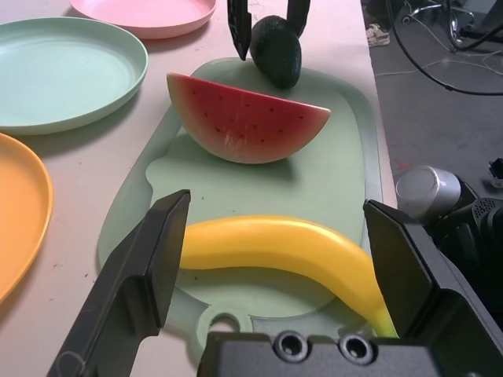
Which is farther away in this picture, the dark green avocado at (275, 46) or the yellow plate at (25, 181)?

The dark green avocado.

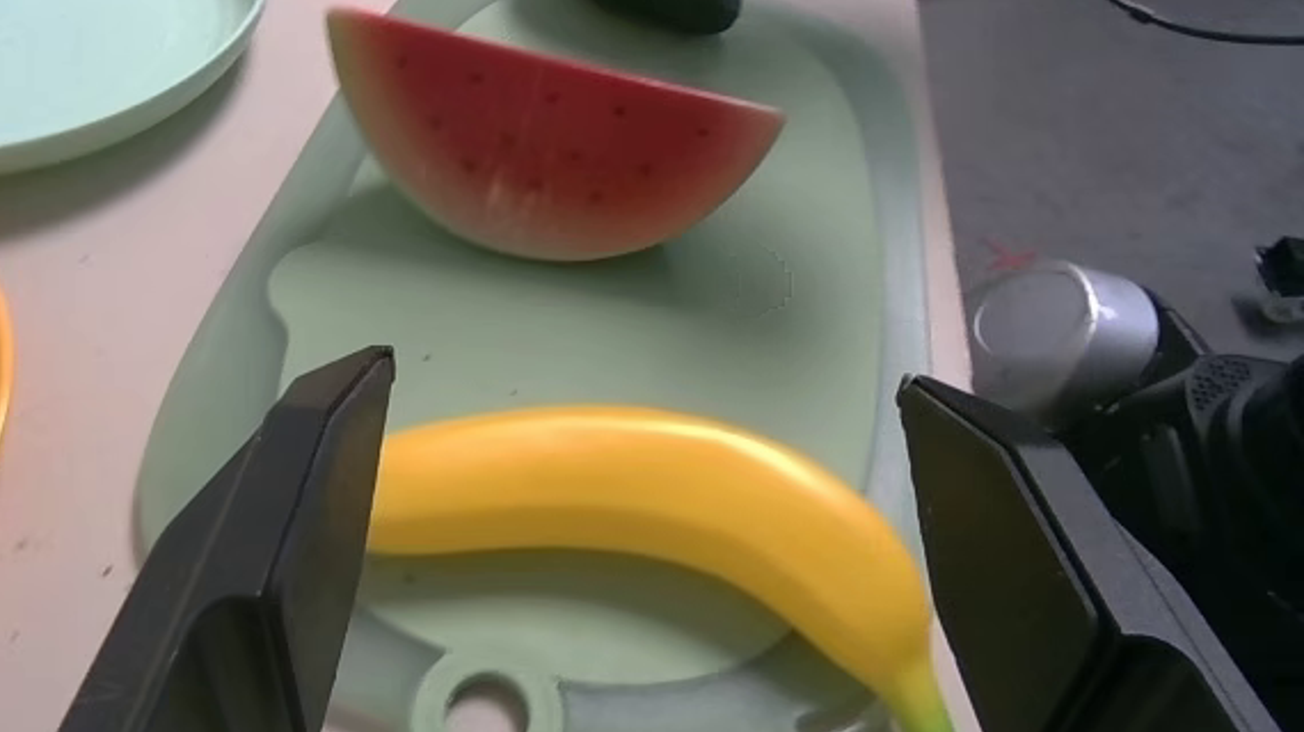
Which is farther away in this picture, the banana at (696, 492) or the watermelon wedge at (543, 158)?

The watermelon wedge.

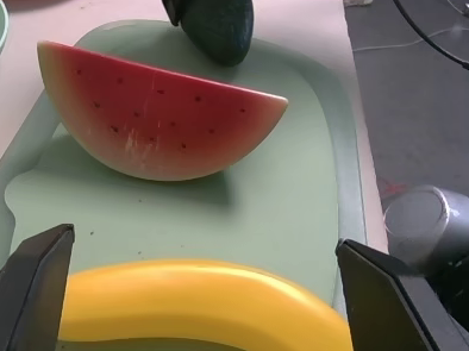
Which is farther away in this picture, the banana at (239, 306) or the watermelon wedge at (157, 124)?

The watermelon wedge.

